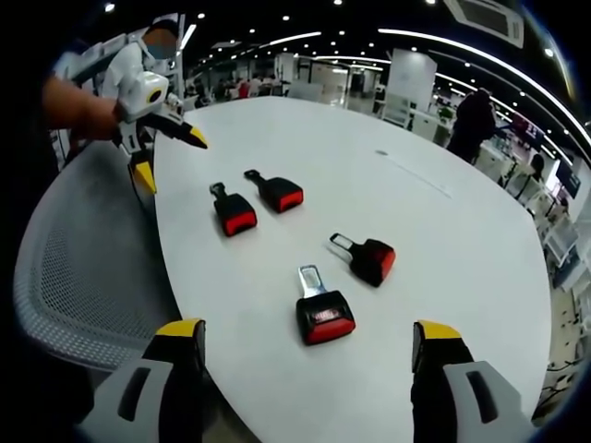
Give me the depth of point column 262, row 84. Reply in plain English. Relative to the camera, point column 262, row 84 sits at a depth of 394.8cm.
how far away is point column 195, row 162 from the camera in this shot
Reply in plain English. Along the camera's viewing axis, point column 195, row 162 is 45.0cm out.
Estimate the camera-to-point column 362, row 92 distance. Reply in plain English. From the viewpoint of this photo, point column 362, row 92 is 426.3cm away.
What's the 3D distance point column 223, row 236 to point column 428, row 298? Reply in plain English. Measured point to point, point column 223, row 236 and point column 428, row 298 are 29.7cm apart.
